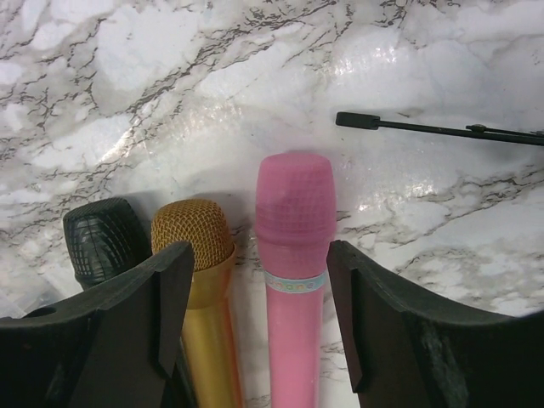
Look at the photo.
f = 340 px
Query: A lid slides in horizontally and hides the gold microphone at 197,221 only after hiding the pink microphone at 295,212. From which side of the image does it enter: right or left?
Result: right
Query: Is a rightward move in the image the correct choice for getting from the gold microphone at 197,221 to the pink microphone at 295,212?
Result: yes
